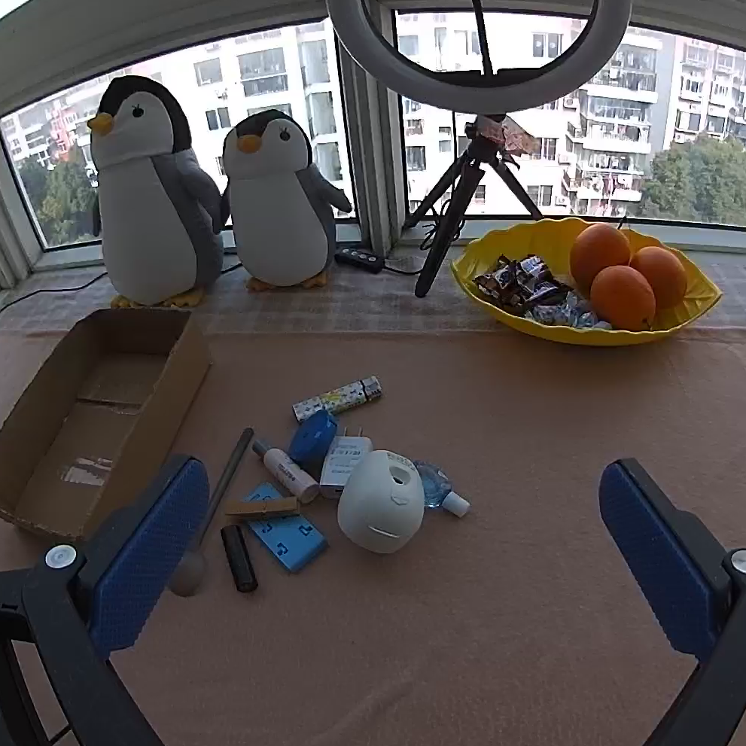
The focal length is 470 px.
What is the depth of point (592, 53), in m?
0.33
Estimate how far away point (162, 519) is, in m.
0.08
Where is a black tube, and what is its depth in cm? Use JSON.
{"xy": [239, 558], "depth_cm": 28.9}
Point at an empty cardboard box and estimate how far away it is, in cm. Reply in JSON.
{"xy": [24, 502], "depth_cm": 31.7}
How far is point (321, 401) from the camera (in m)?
0.41
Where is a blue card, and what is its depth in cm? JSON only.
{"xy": [284, 536], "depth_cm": 31.0}
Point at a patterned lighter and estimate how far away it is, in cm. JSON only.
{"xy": [336, 397], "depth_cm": 41.0}
